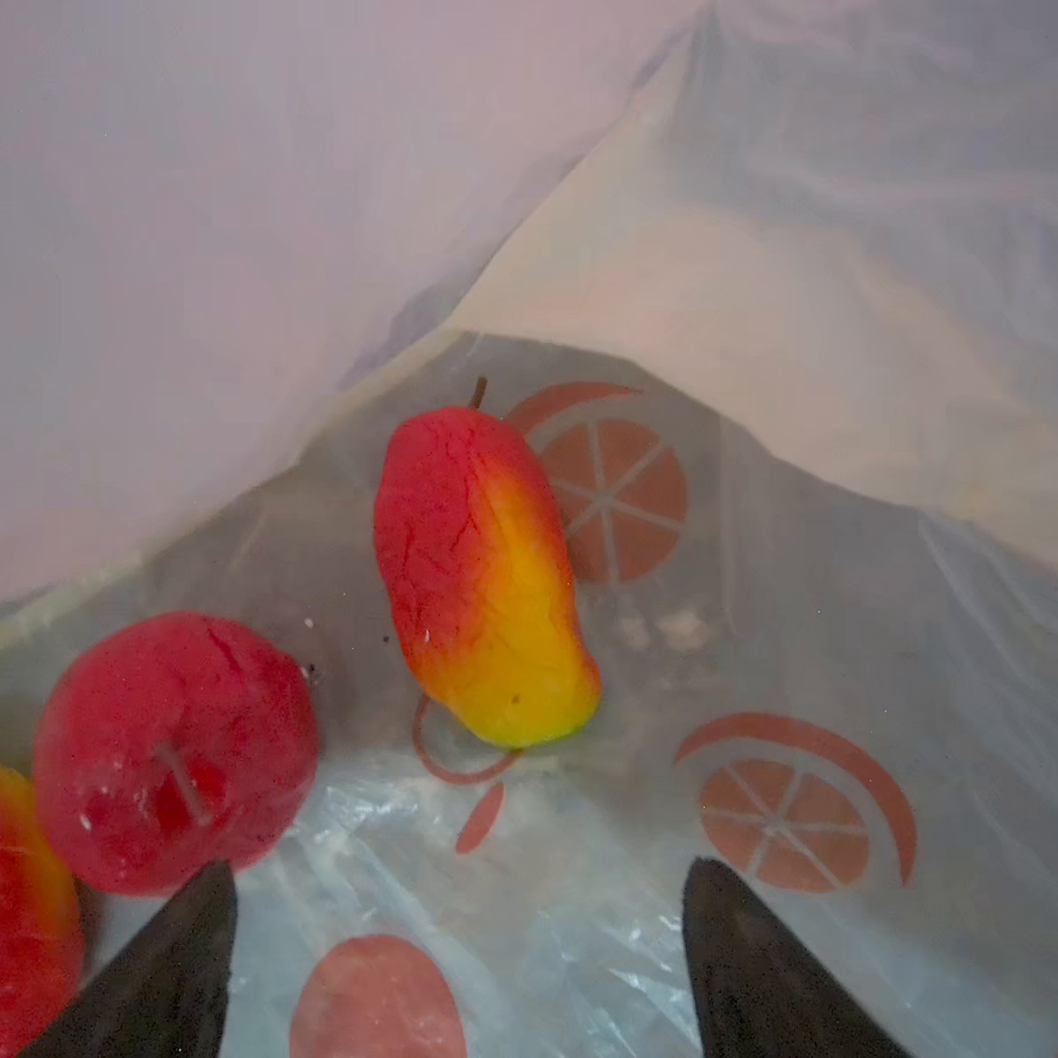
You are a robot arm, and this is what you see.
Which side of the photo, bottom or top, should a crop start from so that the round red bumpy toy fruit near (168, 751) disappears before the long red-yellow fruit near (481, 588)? bottom
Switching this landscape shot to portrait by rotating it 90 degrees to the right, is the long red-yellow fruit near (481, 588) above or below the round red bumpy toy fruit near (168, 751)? below
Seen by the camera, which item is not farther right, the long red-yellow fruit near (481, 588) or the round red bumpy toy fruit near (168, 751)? the round red bumpy toy fruit
